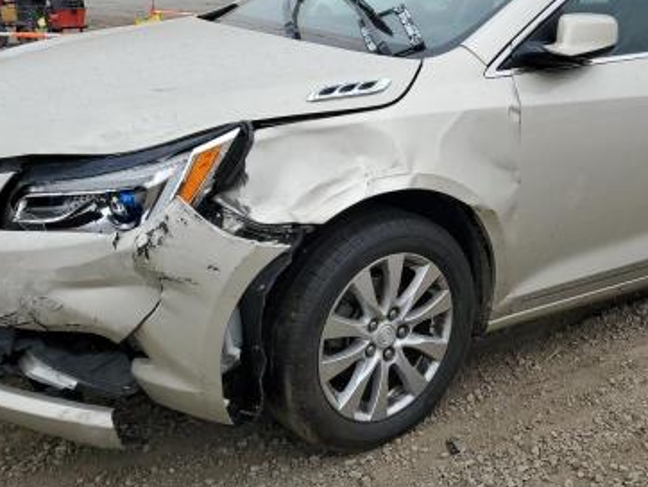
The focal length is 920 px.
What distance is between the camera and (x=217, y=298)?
2.47 meters

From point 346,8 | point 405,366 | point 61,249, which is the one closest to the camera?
point 61,249

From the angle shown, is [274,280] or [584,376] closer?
[274,280]

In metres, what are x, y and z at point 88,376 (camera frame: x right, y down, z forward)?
(-0.62, 0.35, 2.53)

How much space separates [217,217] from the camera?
96.9 inches

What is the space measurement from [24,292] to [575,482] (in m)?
1.69

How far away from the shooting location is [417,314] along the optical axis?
288cm

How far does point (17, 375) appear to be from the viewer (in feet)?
8.58

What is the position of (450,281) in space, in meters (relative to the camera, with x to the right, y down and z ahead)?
(0.40, 0.12, 2.92)

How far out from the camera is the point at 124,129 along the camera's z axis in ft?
8.22

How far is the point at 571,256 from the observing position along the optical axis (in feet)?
10.6

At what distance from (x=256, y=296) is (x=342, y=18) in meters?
1.31

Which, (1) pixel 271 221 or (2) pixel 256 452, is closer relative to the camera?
(1) pixel 271 221

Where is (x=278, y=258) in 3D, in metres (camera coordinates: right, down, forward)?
(-0.12, 0.04, 2.52)

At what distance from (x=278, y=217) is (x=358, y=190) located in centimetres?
26

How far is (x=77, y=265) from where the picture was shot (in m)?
2.44

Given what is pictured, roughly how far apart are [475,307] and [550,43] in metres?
0.92

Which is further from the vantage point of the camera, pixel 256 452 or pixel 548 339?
pixel 548 339

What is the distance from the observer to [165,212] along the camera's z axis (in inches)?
95.2

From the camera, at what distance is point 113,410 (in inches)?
100

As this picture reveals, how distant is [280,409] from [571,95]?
1.41 metres

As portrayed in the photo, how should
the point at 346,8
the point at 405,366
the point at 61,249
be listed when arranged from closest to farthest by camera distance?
the point at 61,249
the point at 405,366
the point at 346,8

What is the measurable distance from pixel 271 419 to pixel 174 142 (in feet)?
3.74
